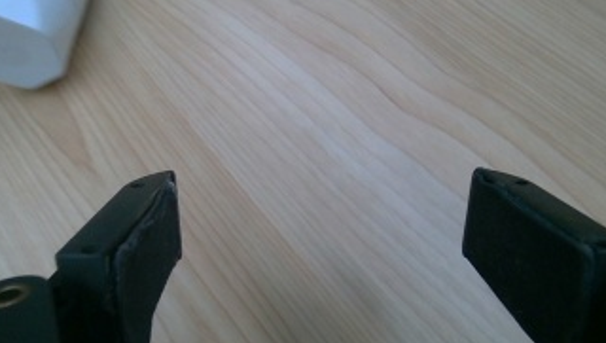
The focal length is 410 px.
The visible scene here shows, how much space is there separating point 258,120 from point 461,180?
8.0cm

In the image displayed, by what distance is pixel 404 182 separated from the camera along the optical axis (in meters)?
0.154

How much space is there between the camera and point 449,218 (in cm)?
15.0

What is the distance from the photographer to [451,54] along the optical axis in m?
0.178

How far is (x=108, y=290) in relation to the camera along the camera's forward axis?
0.205ft

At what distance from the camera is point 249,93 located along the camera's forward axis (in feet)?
0.543

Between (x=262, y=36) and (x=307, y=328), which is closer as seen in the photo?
(x=307, y=328)

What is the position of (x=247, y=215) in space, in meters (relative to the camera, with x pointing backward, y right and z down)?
(-0.146, -0.020, 0.015)

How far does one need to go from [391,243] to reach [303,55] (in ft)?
0.280

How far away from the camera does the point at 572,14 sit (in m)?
0.191

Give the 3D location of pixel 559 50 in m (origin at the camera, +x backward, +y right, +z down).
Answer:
(-0.182, 0.112, -0.053)

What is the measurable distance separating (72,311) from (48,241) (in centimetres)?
9.3

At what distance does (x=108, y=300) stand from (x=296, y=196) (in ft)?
0.302

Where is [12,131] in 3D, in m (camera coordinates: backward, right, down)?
(-0.154, -0.113, -0.015)

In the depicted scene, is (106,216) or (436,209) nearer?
(106,216)

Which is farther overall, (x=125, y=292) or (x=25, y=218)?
(x=25, y=218)

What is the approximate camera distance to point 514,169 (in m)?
0.158

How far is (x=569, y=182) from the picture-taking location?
6.22 inches

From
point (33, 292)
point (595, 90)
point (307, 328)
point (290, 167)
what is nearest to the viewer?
point (33, 292)

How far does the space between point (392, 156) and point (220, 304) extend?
82 millimetres

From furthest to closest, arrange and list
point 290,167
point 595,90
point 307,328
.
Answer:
point 595,90 → point 290,167 → point 307,328

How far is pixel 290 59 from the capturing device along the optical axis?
173 mm
